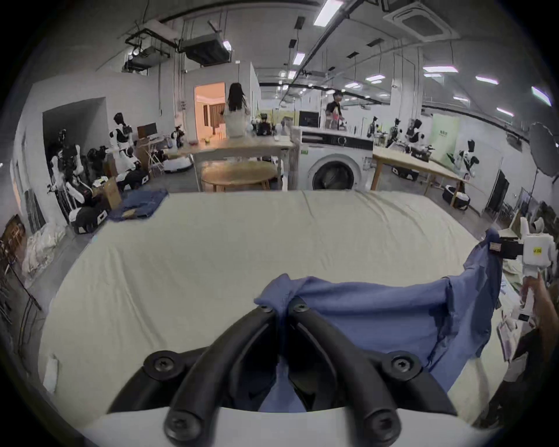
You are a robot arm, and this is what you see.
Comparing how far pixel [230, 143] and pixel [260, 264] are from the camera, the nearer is pixel [260, 264].
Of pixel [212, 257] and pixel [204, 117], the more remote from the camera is pixel [204, 117].
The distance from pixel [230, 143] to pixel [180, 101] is 205.5 in.
